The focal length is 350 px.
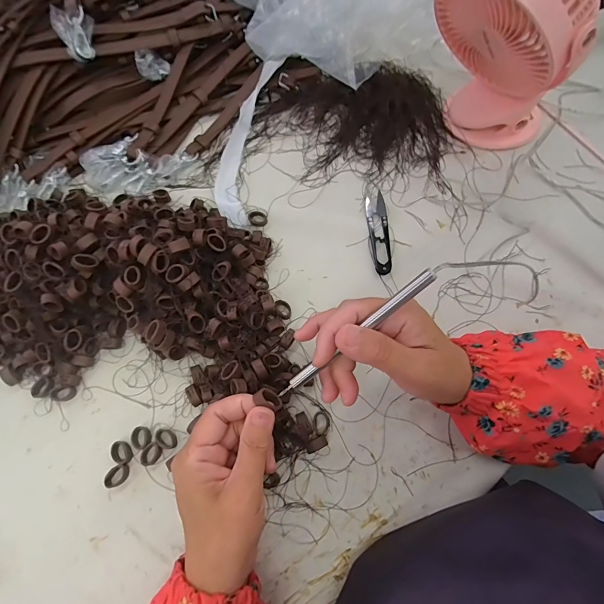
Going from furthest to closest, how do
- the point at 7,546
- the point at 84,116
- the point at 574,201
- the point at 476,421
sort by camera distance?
the point at 84,116
the point at 574,201
the point at 7,546
the point at 476,421

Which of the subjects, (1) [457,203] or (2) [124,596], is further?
(1) [457,203]

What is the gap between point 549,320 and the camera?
1.191 feet

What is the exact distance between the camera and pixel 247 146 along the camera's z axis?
0.45m

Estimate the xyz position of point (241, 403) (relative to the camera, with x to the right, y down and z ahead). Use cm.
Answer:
(-4.5, 7.5, 26.0)

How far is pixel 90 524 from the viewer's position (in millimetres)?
311

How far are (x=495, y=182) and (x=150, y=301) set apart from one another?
0.40 meters

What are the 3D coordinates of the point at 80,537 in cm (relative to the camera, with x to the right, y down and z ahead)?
(-19.2, 20.5, 30.7)

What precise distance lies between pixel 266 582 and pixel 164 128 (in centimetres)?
49.2

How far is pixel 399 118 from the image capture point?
42.9 centimetres

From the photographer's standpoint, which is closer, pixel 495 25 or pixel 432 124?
pixel 495 25

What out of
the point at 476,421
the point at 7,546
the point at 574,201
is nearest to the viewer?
the point at 476,421

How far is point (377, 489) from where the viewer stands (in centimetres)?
31.5

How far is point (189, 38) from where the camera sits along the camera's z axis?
443mm

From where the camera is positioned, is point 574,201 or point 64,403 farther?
point 574,201

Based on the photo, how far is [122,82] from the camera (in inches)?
17.74

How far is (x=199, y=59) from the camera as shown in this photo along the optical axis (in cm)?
45.6

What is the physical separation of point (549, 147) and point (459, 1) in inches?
7.78

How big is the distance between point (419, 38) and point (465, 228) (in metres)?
0.26

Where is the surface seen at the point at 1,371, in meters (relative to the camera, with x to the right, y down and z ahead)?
(-0.294, 0.068, 0.350)

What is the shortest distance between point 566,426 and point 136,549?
1.180 ft

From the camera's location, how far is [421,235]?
1.308ft

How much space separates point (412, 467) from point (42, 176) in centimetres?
51.2
